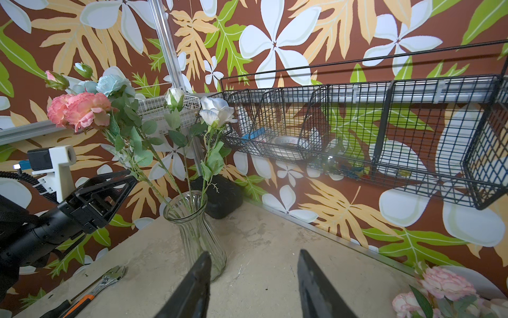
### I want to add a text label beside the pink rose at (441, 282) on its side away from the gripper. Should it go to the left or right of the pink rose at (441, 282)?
Right

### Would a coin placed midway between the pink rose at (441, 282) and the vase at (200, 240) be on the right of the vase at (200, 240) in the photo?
Yes

